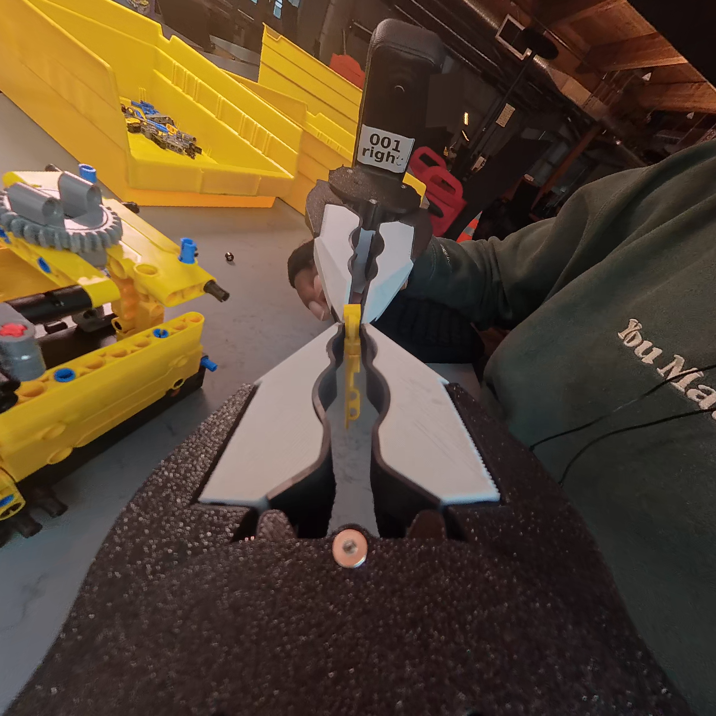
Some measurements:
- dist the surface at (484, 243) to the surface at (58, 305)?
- ~46.1cm
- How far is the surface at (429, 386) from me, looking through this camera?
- ~9.6cm
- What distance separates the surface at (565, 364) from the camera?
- ~25.8cm
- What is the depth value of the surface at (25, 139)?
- ~27.9cm
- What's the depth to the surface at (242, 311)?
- ~25.5cm
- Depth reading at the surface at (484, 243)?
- ~43.0cm
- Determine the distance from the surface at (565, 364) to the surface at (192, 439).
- ~28.6cm
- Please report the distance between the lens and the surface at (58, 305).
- ~8.3cm
